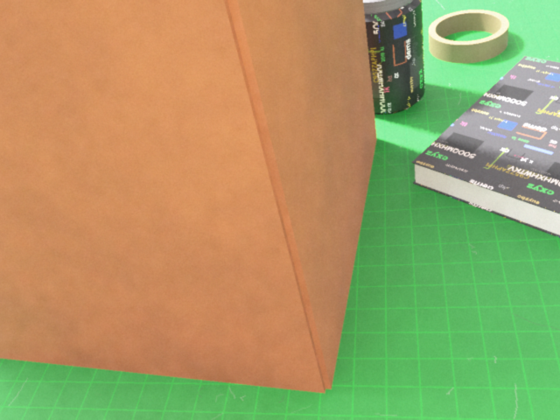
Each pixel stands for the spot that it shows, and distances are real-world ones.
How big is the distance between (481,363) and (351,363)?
8.8cm

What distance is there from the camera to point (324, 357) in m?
0.383

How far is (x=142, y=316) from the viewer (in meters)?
0.391

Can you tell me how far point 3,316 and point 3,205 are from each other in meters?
0.130

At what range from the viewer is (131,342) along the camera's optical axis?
0.417 m

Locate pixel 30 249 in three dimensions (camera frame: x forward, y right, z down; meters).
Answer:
(0.368, -0.158, 0.025)

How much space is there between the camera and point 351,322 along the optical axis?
1.459 feet

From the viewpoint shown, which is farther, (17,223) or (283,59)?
(17,223)

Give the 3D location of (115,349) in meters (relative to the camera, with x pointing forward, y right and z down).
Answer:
(0.430, -0.121, 0.103)

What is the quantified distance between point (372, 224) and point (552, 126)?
0.187 meters

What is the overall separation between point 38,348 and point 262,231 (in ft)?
0.829

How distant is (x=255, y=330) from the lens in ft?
1.219

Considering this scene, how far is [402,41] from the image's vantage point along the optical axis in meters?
0.587

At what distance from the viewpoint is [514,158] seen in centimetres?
51.1

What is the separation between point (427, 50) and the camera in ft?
2.411

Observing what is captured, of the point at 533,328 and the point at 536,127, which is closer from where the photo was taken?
the point at 533,328
